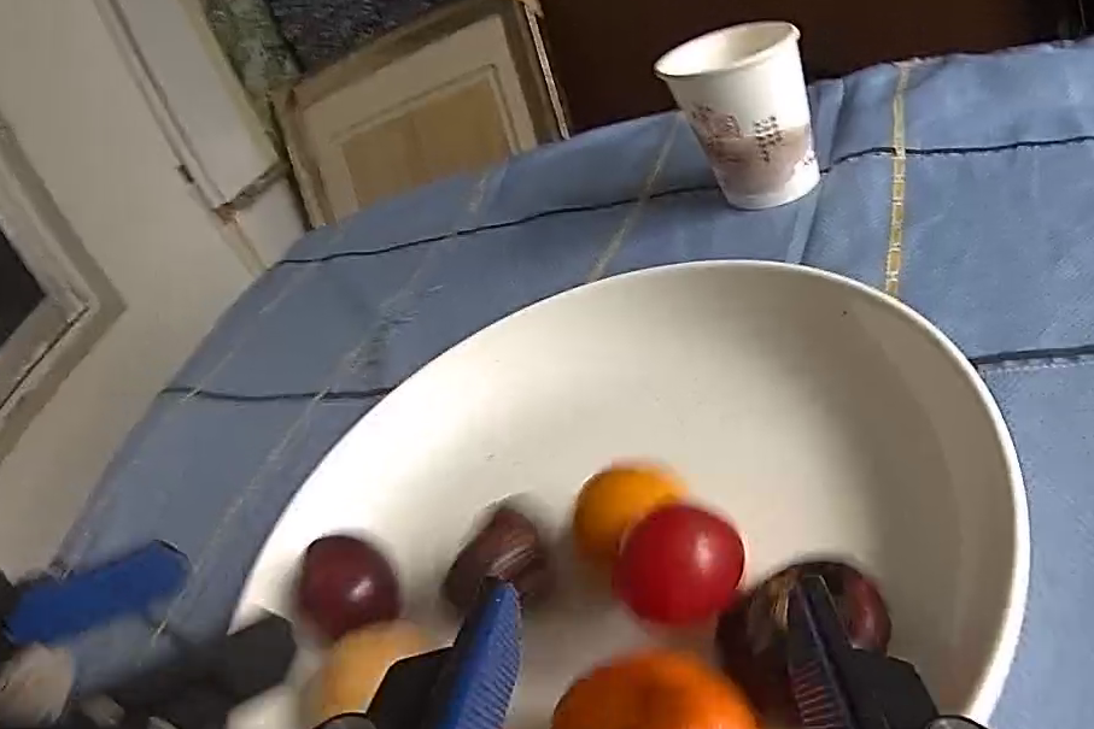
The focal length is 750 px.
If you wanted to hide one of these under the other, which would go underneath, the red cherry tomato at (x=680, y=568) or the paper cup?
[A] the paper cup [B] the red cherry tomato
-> [B] the red cherry tomato
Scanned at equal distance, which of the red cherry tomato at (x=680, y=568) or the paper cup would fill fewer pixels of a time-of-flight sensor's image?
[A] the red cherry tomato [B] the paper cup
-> [A] the red cherry tomato
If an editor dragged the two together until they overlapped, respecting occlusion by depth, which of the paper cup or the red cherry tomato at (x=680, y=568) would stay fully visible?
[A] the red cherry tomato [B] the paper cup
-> [A] the red cherry tomato
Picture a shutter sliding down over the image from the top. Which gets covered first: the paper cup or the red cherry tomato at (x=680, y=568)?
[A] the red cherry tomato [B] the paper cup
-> [B] the paper cup
